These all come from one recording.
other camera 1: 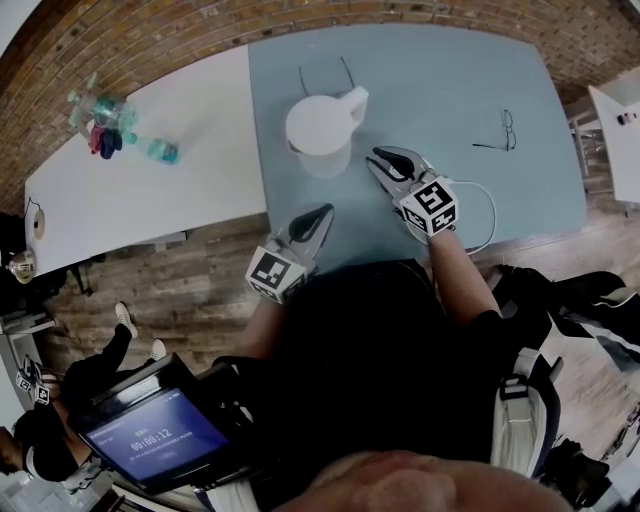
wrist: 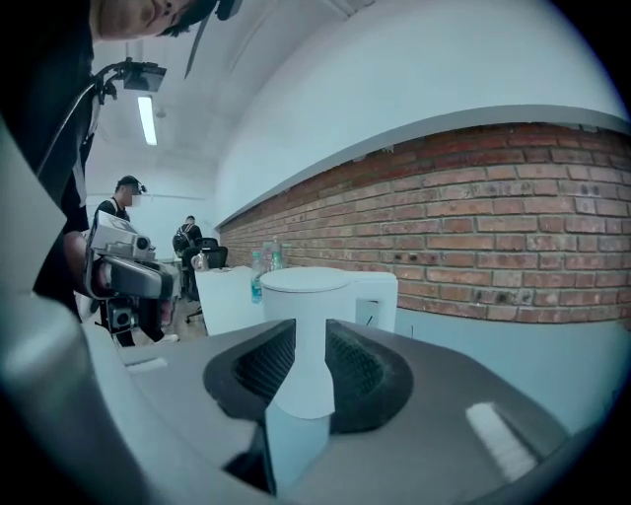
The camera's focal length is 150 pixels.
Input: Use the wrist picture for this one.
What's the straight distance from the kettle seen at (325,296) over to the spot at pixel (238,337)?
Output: 4.3 inches
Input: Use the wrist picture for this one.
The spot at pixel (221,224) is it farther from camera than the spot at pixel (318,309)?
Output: yes
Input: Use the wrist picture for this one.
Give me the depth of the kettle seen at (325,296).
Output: 6.5 inches
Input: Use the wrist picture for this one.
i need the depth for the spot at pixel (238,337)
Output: 2.8 inches
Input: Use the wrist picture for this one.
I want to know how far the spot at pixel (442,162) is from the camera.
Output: 16.1 inches
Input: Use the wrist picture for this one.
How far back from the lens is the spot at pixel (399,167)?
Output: 21.1 inches
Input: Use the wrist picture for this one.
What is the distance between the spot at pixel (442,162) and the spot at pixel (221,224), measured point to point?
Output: 123.0 inches
